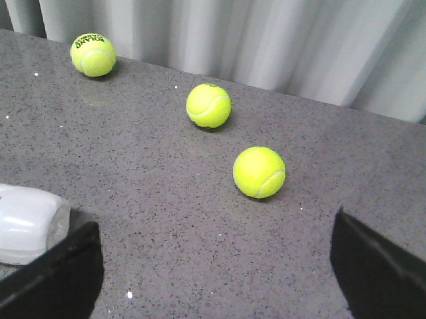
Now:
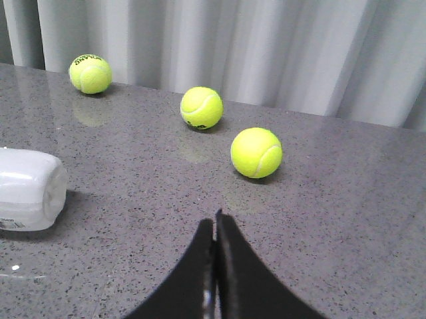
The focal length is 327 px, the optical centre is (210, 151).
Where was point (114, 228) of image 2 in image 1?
[114, 257]
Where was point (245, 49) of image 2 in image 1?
[262, 31]
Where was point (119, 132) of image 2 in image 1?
[123, 131]
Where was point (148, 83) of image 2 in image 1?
[155, 58]
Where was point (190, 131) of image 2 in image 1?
[196, 129]
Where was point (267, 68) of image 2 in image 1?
[283, 53]
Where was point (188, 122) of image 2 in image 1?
[194, 122]
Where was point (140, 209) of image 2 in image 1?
[140, 234]
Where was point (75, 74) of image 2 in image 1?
[76, 58]
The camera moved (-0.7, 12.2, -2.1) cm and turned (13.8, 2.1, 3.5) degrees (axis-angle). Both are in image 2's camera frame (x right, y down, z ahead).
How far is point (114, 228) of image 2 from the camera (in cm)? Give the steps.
Same point in image 1: (114, 257)
Lens distortion: small
With the camera's turn undone = (114, 257) rotated by (-13.8, -2.1, -3.5) degrees = (98, 363)
Shift in y = 363 - 228 = 135 px
Pixels from centre = 363 - 151 = 212 px
Depth = (focal length * move down - pixels from centre * move ahead) / shift = (327 * 12.2 - 212 * (-2.1)) / 135 = (3989.4 - (-445.2)) / 135 = 4434.6 / 135 = 32.8 cm
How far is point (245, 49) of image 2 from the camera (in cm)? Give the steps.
Same point in image 1: (262, 31)
Lens distortion: small
With the camera's turn undone = (262, 31) rotated by (-13.8, -2.1, -3.5) degrees = (243, 113)
Shift in y = 113 - 49 = 64 px
Pixels from centre = 113 - 151 = -38 px
Depth = (focal length * move down - pixels from centre * move ahead) / shift = (327 * 12.2 - (-38) * (-2.1)) / 64 = (3989.4 - 79.8) / 64 = 3909.6 / 64 = 61.1 cm
